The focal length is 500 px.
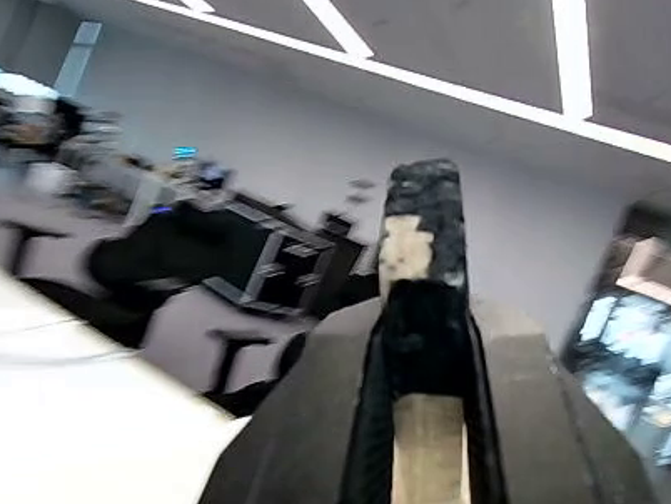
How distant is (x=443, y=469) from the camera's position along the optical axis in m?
0.083

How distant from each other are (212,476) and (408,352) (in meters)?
0.033

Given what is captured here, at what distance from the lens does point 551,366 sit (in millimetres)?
67

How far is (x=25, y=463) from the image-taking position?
557mm

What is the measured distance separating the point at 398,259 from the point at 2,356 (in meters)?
0.836

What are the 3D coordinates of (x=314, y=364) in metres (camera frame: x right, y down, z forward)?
(-0.003, 0.017, 0.074)

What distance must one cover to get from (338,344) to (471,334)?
21 millimetres

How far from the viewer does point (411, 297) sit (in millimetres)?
79

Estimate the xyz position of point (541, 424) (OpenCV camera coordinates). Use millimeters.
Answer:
(25, 21, 57)

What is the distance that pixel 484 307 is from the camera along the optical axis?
0.080m

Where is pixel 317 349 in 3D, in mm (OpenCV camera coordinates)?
(-3, 15, 77)

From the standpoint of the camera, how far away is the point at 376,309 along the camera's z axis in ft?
0.273

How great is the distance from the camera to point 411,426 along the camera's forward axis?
8.2 cm

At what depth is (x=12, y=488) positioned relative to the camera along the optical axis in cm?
51.5

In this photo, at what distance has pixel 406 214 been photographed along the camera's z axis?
9.0 centimetres

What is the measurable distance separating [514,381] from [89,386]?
2.657 ft

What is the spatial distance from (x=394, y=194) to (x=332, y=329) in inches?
1.15
